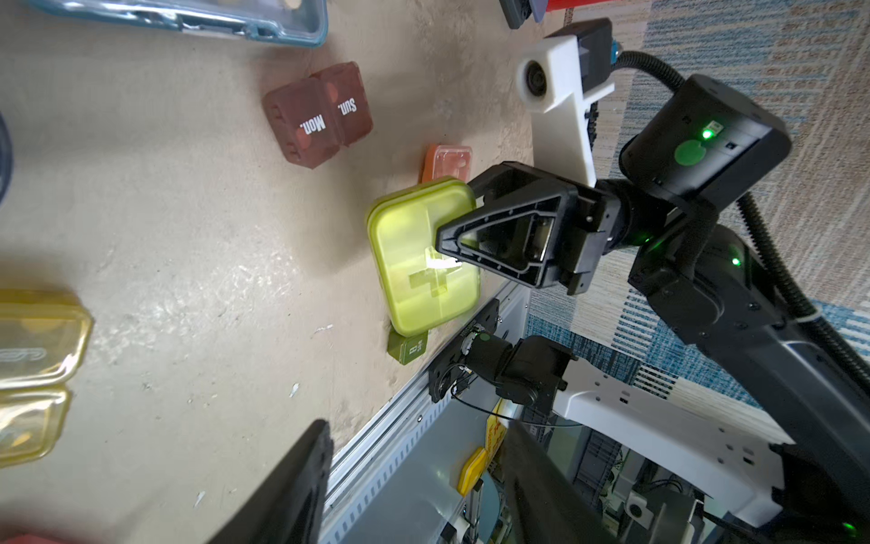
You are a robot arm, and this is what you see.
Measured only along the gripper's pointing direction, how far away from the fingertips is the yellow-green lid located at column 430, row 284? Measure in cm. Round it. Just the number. 11
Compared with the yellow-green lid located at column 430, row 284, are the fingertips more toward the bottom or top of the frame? bottom
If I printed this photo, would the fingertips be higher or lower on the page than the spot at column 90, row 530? higher
